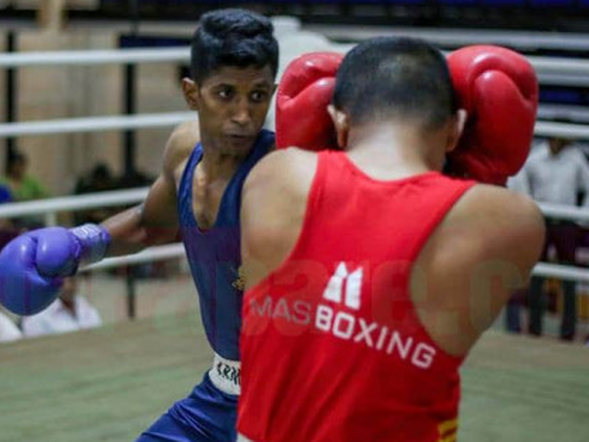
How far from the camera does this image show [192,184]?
262 cm

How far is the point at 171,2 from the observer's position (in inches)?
491

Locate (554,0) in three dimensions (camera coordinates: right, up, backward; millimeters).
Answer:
(1892, 1601, -10117)

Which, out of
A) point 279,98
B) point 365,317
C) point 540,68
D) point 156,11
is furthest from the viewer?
point 156,11

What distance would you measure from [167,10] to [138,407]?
8627mm

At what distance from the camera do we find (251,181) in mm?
1834

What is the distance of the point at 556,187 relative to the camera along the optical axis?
23.6 feet

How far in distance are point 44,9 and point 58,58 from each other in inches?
313

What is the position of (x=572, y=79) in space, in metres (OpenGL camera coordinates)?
(1.99, 1.01, -9.93)

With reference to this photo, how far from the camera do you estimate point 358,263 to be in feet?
5.64

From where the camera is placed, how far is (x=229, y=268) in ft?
8.40

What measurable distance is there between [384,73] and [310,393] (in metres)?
0.41

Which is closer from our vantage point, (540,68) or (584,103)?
(540,68)

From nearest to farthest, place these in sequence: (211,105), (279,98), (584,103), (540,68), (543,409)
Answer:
(279,98), (211,105), (543,409), (540,68), (584,103)

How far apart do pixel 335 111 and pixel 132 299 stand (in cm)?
426

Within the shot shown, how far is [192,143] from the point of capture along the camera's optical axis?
2.72 m

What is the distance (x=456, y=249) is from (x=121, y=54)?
11.6 ft

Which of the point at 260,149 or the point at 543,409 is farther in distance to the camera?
the point at 543,409

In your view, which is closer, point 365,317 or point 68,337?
point 365,317

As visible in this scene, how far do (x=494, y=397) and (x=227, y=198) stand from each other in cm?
199

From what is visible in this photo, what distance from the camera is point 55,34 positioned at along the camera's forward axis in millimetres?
14584

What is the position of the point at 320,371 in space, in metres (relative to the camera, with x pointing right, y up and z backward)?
(0.03, -0.19, -1.73)

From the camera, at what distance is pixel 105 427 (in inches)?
155
